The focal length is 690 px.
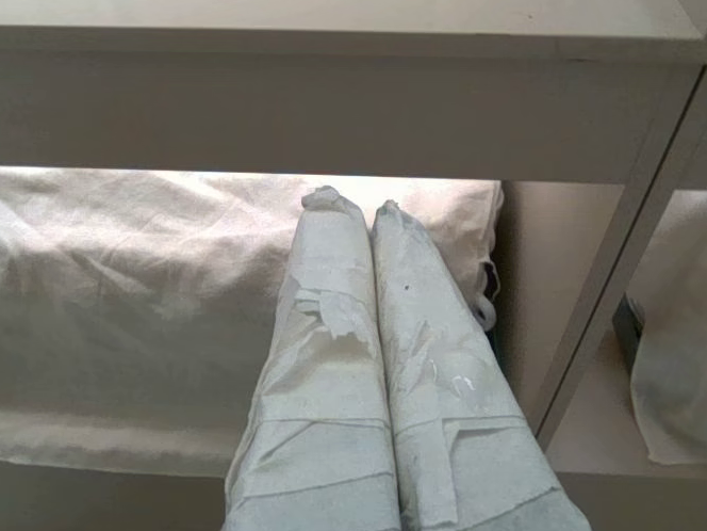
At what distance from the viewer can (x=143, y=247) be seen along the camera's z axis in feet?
2.249

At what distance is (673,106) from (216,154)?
10.44 inches

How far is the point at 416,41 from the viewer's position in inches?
14.22

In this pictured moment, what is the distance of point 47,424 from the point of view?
2.406ft

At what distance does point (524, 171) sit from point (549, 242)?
0.176m

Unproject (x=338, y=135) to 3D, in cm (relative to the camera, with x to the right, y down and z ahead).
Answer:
(-1.0, -7.7, 41.0)

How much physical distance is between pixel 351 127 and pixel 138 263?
0.360 m

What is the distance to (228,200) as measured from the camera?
28.00 inches

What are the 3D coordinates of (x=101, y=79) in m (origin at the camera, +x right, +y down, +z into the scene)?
(-0.142, -0.105, 0.381)

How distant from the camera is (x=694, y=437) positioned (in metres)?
0.753

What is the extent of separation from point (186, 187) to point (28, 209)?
16.9 cm

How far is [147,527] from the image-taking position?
0.883 metres

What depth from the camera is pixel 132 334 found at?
2.317ft

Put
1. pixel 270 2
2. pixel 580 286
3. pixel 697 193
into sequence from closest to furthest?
pixel 270 2 < pixel 580 286 < pixel 697 193

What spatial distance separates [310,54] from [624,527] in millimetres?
715

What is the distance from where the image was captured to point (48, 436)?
28.61 inches

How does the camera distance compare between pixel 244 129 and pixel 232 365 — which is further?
pixel 232 365

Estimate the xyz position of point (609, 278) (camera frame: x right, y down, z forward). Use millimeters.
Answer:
(185, 10, 513)

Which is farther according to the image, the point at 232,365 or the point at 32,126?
the point at 232,365

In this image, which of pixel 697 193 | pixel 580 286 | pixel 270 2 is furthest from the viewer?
pixel 697 193

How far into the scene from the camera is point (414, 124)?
40.3 centimetres

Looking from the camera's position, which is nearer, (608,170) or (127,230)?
(608,170)

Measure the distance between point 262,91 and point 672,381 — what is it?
57.7cm
